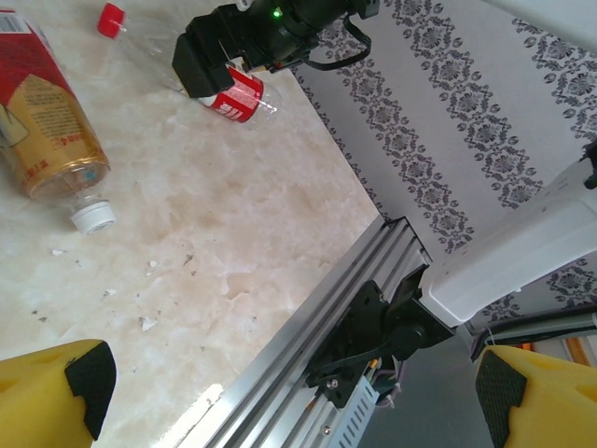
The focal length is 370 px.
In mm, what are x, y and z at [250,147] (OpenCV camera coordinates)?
(-58, -110, 509)

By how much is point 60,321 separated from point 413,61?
61.7 cm

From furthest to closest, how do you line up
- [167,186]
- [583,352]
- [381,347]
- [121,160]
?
[583,352] → [381,347] → [167,186] → [121,160]

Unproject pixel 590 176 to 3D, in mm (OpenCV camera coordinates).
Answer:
(219, -37, 266)

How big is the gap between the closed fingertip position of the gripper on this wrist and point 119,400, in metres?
0.271

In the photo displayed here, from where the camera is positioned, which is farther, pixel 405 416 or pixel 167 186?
pixel 405 416

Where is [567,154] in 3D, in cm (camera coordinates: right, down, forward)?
(42.3, -11.2, 55.8)

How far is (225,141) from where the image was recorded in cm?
48.3

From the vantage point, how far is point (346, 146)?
74.1 centimetres

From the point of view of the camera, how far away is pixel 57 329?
286mm

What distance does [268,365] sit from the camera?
0.406 metres

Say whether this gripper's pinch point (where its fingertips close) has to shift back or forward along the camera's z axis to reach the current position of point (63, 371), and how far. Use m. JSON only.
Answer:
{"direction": "back", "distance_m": 0.019}

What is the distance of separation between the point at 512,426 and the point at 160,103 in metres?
0.450

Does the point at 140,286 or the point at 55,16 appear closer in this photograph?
the point at 140,286

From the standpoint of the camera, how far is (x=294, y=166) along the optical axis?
0.561 metres

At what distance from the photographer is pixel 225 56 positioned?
0.344m

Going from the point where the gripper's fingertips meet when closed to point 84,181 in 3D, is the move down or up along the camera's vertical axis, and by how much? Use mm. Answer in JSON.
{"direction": "up", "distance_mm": 71}

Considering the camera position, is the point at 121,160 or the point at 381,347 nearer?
the point at 121,160

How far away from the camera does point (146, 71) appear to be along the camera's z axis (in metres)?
0.436

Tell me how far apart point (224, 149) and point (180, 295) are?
203 mm

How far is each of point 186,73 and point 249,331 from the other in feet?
0.904

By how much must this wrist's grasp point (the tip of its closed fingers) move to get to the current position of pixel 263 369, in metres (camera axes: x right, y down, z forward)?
(-0.032, 0.121, 0.306)

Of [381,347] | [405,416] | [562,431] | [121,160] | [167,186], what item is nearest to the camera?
[562,431]

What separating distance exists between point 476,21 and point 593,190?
40.3 cm

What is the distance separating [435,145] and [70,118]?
0.568m

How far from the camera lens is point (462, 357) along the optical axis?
694mm

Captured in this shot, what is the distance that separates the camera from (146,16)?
0.468m
